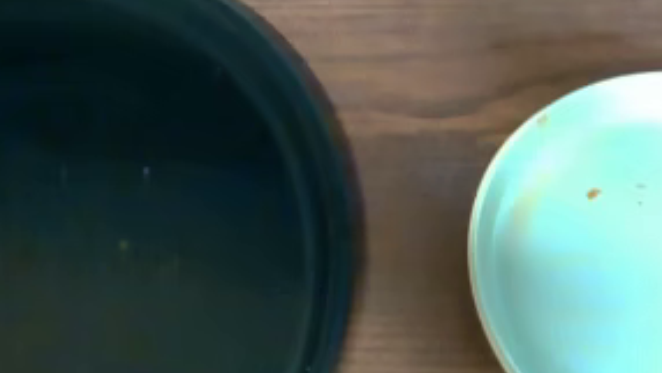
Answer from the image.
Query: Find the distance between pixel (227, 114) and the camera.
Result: Approximately 0.375 m.
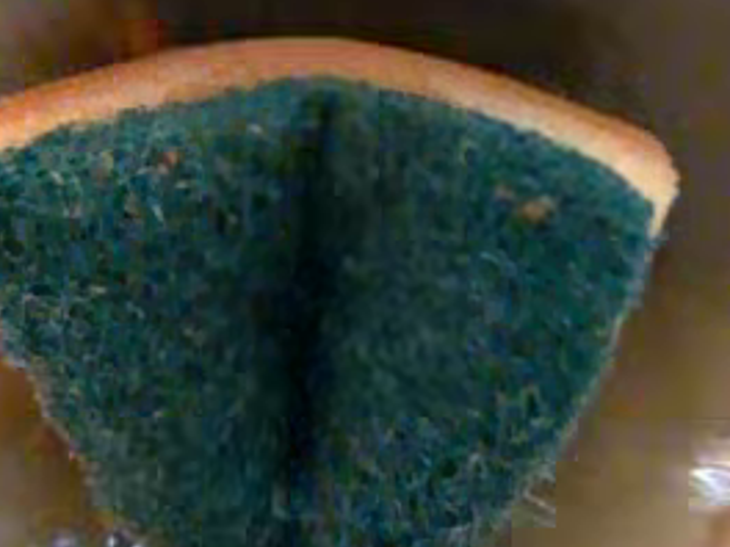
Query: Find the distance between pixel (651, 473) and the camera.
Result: Approximately 0.098 m.
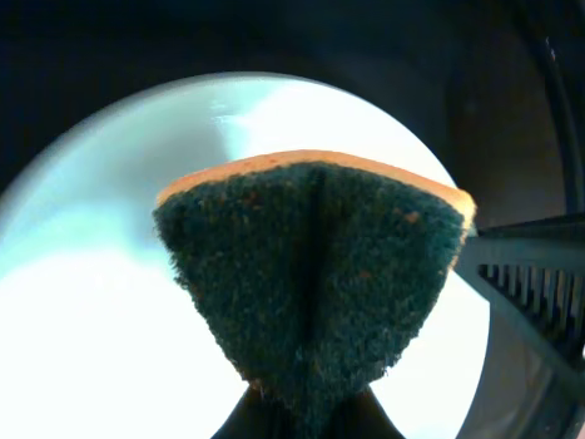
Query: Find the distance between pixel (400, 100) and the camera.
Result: Approximately 0.183 m.
